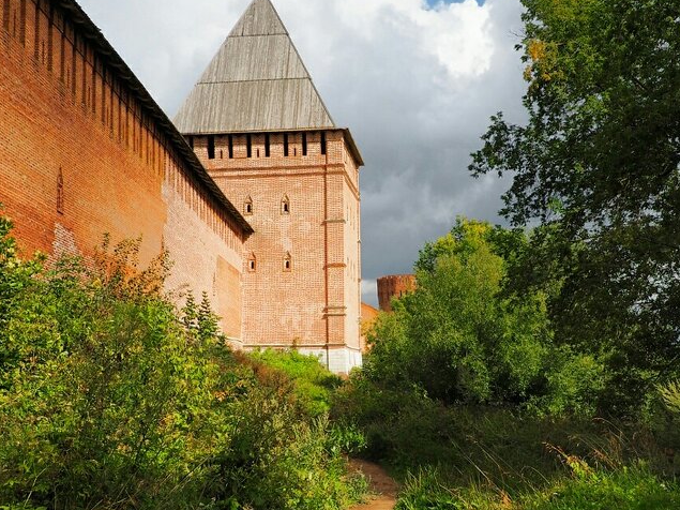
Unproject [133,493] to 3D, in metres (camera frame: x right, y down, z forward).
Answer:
(-1.32, 1.52, 5.61)

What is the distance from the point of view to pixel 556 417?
13.6 metres

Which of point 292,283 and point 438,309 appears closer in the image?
point 438,309

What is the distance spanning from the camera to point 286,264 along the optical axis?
35.9 meters

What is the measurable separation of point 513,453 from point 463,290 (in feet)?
31.8

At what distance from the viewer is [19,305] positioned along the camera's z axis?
27.3 ft

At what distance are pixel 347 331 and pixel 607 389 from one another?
2197 centimetres

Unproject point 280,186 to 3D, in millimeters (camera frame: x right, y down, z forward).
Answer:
(-2443, -2769, 36294)

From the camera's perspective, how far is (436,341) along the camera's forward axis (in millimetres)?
19891

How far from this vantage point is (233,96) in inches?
1473

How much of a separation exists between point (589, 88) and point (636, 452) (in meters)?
8.25

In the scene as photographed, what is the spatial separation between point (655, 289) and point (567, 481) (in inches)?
239

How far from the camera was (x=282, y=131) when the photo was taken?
36.3 metres

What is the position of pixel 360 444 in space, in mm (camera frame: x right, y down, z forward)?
(387, 3573, 16571)

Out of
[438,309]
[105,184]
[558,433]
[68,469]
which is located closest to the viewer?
[68,469]

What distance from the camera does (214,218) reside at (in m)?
29.1

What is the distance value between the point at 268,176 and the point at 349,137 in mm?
3793

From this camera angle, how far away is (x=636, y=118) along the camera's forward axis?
1232cm

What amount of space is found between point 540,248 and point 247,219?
21.8 meters

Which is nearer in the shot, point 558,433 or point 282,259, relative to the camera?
point 558,433

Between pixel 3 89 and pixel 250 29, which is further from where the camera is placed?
pixel 250 29

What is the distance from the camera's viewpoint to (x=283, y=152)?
36.4 m

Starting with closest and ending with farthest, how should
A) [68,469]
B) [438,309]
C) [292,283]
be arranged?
[68,469]
[438,309]
[292,283]
